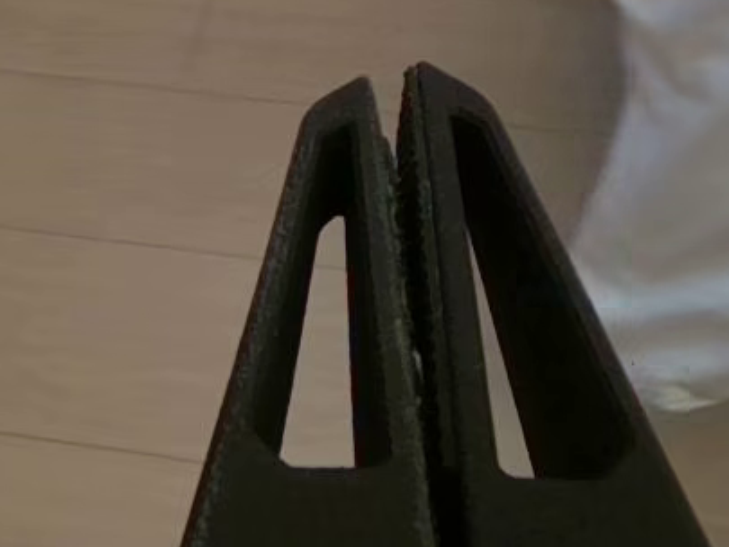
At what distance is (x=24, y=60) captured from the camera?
45.57 inches

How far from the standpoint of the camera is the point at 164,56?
3.839 feet

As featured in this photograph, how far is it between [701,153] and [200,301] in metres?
0.457

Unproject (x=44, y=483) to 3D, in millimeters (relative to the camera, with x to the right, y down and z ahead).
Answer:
(-233, 151, 864)

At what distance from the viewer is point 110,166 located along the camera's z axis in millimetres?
1069

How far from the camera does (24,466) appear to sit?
2.859ft

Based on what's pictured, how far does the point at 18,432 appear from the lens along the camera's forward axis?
0.889 metres

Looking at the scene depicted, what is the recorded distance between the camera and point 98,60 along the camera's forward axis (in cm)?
116.2

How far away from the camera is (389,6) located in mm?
1238

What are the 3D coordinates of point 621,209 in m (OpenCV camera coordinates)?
(0.153, -0.040, 0.730)

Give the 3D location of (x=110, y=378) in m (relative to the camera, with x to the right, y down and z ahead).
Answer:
(-0.198, 0.081, 0.924)

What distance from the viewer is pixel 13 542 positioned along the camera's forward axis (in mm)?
834

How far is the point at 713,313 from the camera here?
27.05 inches
